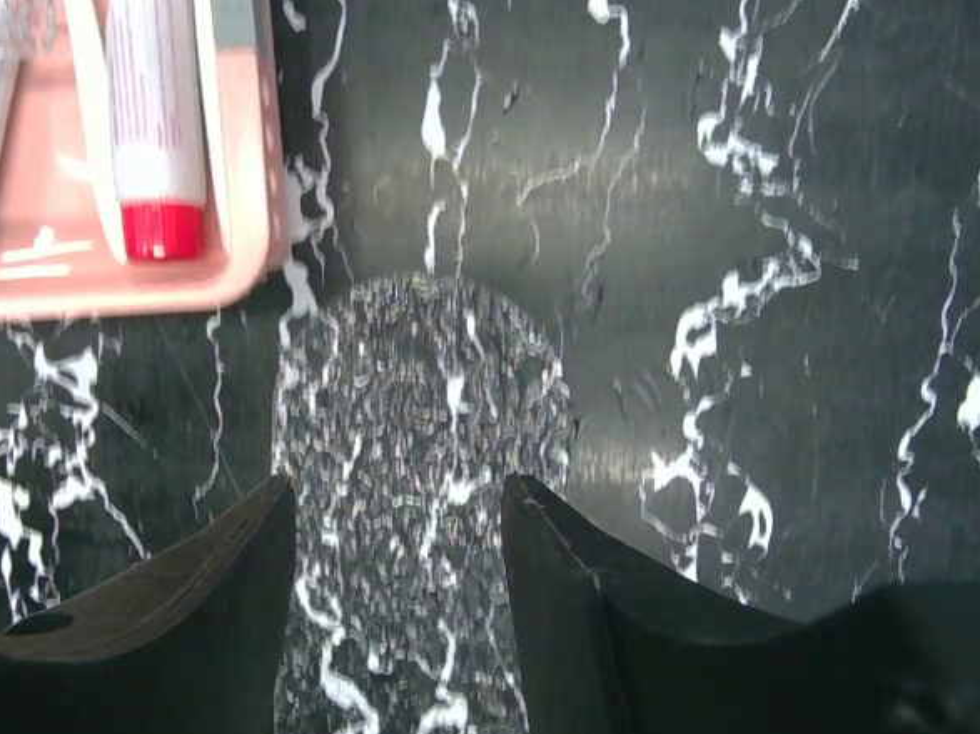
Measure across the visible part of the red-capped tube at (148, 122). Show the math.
Real span ≈ 3.1 cm
Edge pixels: (111, 125), (203, 119)
Span in pixels = √((203 - 111)² + (125 - 119)²) = 92 px
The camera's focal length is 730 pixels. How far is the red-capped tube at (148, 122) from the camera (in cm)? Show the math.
Depth = focal length · real span / span in pixels = 730 · 3.1 / 92 = 24.6 cm
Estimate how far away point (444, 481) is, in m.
0.290
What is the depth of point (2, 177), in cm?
28.1
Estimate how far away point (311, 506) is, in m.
0.298
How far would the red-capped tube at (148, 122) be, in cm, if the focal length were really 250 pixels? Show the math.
Depth = focal length · real span / span in pixels = 250 · 3.1 / 92 = 8.4 cm
